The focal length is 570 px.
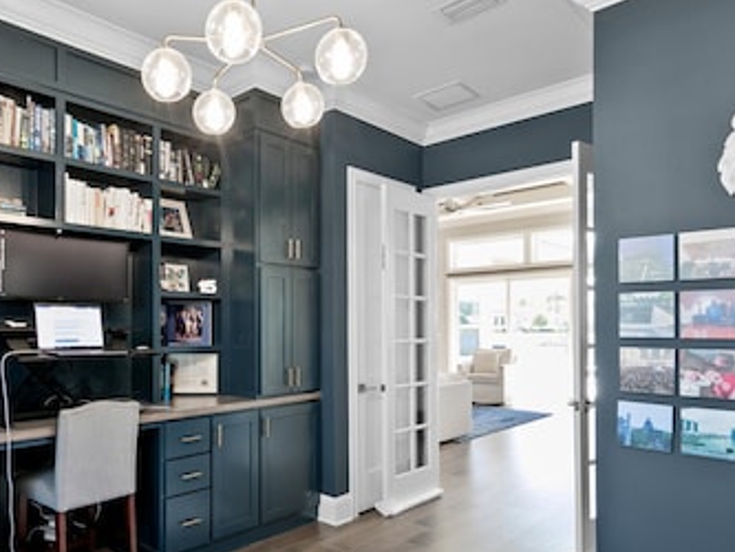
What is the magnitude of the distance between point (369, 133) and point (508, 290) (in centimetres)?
683

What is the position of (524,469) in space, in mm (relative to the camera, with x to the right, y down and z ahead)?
(1345, 1785, 5433)

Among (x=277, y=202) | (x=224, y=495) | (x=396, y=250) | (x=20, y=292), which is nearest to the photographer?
(x=20, y=292)

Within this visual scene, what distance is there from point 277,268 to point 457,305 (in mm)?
7696

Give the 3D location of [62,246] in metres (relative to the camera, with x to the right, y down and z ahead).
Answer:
(-1.60, -0.16, 2.71)

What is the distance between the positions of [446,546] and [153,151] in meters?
2.92

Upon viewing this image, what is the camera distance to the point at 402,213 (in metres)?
4.48

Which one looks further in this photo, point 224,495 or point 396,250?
point 396,250

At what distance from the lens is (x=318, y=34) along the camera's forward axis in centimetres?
326

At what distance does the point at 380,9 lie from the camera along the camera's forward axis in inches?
121

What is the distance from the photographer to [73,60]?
2.83m

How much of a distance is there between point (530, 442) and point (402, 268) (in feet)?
10.9

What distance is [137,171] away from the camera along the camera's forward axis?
10.2 feet

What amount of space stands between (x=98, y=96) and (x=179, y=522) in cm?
236

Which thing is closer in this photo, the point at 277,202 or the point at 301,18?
the point at 301,18

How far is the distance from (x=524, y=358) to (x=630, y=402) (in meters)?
7.51

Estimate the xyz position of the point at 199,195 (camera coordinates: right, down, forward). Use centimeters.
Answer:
(-114, -53, 365)

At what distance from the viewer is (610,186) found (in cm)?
299

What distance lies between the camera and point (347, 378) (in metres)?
3.95

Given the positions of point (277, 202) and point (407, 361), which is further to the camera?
point (407, 361)

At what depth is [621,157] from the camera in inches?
117

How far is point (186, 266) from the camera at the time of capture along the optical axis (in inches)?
144

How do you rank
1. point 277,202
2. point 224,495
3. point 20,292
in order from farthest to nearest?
1. point 277,202
2. point 224,495
3. point 20,292
